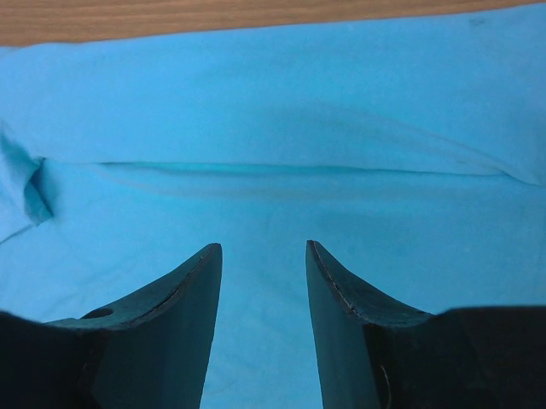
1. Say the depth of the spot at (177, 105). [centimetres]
About 24.6 cm.
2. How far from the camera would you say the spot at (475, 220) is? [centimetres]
About 21.2 cm.
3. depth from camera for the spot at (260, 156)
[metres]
About 0.236 m.
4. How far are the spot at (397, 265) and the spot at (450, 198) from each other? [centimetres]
About 5.6 cm.
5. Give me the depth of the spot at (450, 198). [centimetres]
About 21.2 cm.
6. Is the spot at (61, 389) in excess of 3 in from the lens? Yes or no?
No.
